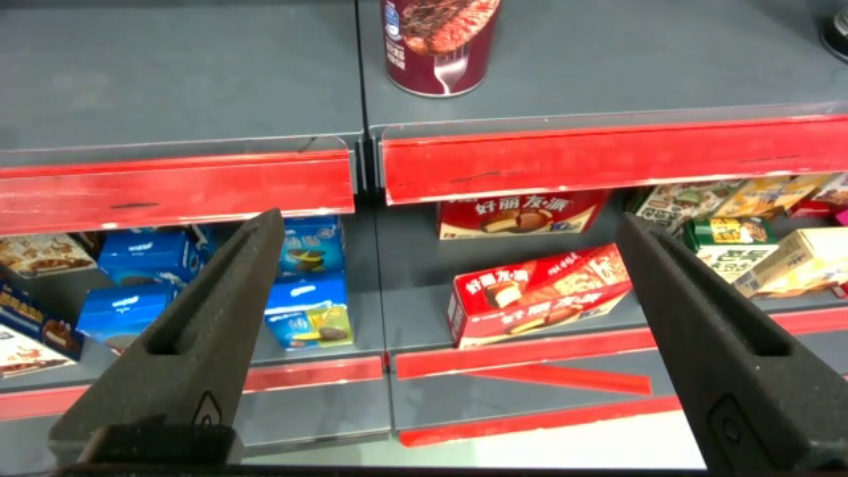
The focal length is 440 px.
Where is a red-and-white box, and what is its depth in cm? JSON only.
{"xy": [513, 300], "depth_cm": 47.1}
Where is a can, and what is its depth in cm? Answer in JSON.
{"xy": [437, 31], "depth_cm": 21.8}
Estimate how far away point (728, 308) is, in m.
0.088
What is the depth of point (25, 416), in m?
0.501
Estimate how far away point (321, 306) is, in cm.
43.1
